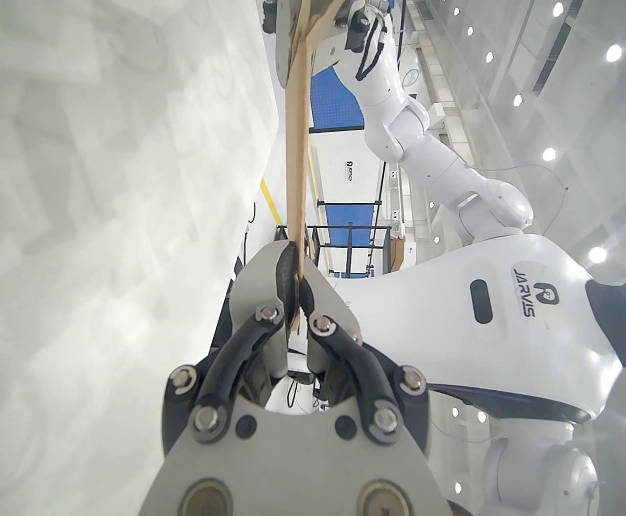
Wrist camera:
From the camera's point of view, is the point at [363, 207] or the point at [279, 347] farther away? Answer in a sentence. I think the point at [363, 207].
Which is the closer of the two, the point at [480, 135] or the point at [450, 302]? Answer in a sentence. The point at [450, 302] is nearer the lens.
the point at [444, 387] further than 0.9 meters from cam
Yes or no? no
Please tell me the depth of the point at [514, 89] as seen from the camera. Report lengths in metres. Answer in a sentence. That's 3.36 meters.
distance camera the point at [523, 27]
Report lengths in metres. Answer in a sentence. It's 2.93 meters away.
